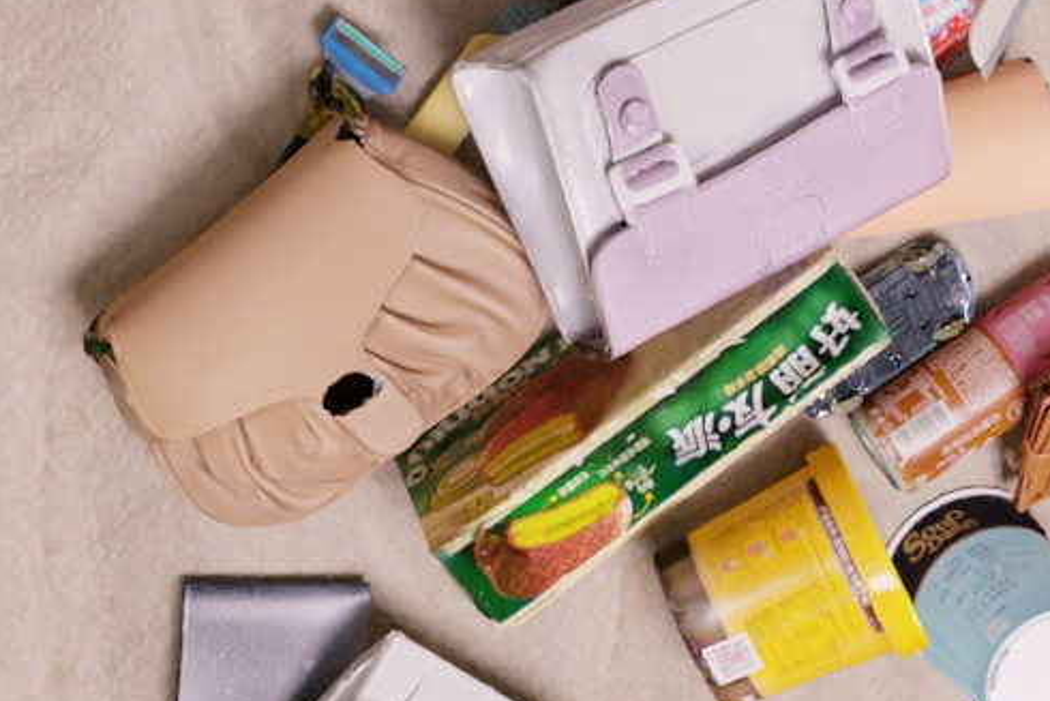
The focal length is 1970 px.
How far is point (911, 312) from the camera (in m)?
1.01
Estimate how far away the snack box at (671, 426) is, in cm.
96.7
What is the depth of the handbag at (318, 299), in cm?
91.0
